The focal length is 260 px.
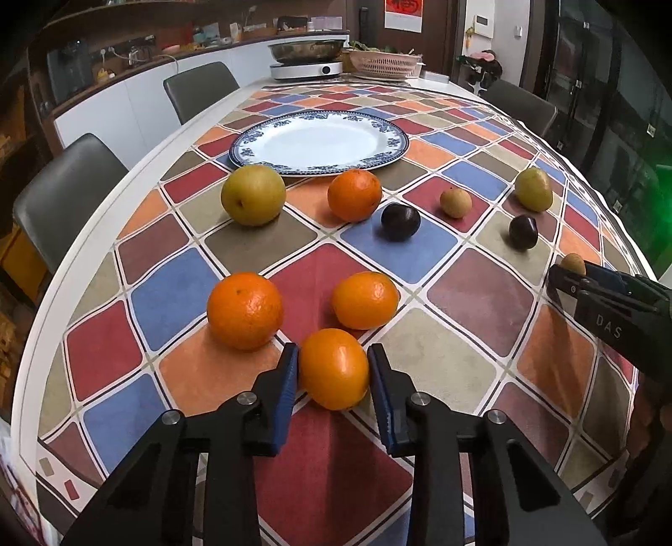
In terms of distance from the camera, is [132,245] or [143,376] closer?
[143,376]

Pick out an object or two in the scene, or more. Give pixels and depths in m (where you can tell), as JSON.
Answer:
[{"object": "large pear", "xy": [253, 200], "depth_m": 0.165}, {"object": "checkered cloth", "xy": [479, 294], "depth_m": 0.154}, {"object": "orange", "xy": [333, 370], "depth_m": 0.099}, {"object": "empty blue-rimmed plate", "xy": [251, 139], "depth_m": 0.288}, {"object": "pink basket", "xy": [384, 63]}, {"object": "pan", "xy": [307, 52]}]

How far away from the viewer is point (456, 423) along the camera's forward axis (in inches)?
2.64

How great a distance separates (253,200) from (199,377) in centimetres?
11.9

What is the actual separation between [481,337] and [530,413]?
60mm

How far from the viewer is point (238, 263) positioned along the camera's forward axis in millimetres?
172

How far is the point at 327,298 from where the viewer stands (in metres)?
0.154

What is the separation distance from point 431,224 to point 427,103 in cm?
47.2

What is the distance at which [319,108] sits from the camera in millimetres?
399

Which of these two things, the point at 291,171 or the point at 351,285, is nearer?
the point at 351,285

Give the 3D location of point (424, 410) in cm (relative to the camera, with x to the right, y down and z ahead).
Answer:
(2.8, 3.8, 6.9)

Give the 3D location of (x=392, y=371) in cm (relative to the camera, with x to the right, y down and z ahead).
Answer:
(2.3, 3.3, 9.3)

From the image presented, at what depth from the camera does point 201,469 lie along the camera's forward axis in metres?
0.094

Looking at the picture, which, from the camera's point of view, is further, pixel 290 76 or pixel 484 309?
pixel 290 76

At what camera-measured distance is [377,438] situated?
4.20 inches

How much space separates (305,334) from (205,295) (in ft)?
0.245

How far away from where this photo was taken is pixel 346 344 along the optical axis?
106 millimetres

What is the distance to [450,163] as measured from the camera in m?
0.262
